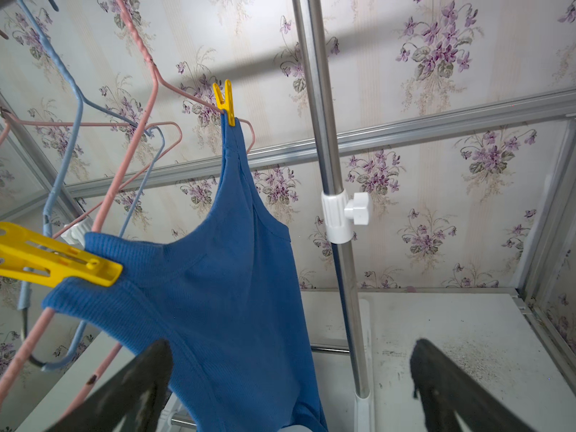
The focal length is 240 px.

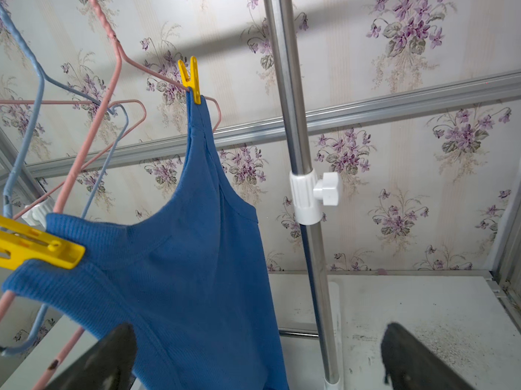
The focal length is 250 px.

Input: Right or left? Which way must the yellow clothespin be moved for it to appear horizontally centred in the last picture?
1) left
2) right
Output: 2
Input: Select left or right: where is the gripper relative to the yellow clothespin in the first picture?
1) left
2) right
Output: 2
